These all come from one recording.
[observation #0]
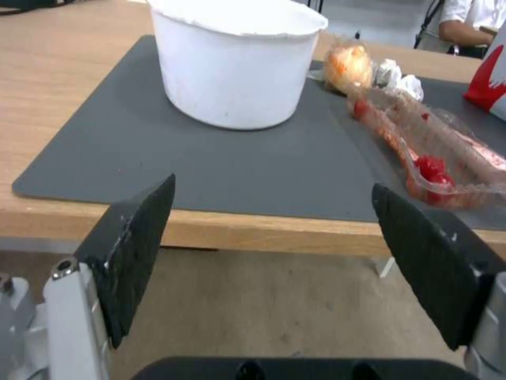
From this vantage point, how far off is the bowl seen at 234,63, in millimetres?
272 millimetres
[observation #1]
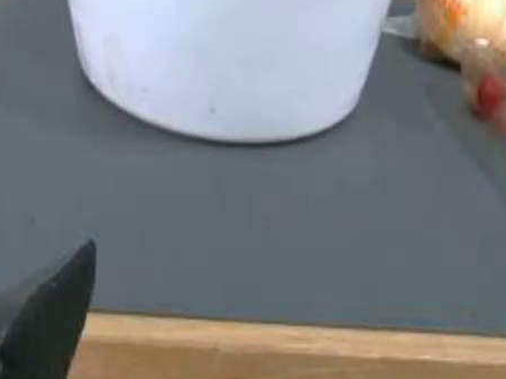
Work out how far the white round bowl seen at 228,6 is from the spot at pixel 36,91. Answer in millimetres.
140 millimetres
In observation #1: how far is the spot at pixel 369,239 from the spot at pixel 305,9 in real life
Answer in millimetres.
96 millimetres
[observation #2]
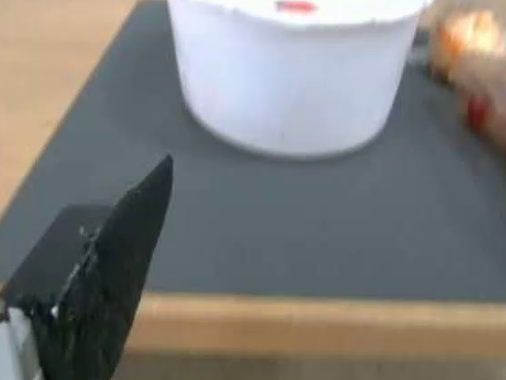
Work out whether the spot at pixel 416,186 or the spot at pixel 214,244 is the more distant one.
the spot at pixel 416,186
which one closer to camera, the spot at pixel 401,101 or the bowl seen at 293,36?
the bowl seen at 293,36
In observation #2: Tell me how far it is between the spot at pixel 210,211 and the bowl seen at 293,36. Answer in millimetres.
106 millimetres
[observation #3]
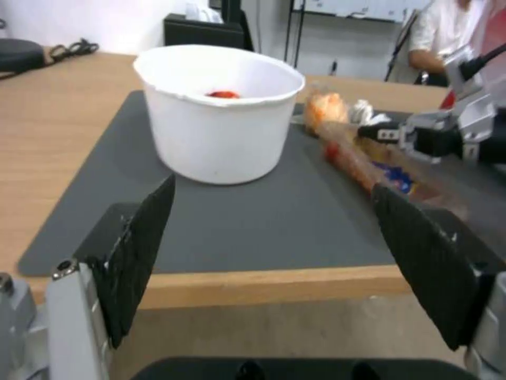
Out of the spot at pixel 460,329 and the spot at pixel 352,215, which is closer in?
the spot at pixel 460,329
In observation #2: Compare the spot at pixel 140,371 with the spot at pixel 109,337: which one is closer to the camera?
the spot at pixel 109,337
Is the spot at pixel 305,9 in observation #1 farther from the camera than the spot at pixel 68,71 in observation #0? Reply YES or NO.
NO
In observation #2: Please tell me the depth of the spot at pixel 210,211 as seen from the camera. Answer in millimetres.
308 millimetres
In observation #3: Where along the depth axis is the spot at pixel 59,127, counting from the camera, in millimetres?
410 millimetres
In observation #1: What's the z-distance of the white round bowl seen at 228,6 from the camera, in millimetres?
283 millimetres
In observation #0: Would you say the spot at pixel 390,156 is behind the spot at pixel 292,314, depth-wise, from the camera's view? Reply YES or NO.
NO
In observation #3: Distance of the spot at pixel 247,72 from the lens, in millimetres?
452 millimetres
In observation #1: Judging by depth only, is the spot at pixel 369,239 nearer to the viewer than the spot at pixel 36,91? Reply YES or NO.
YES
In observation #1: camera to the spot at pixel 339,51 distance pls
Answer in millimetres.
319 millimetres
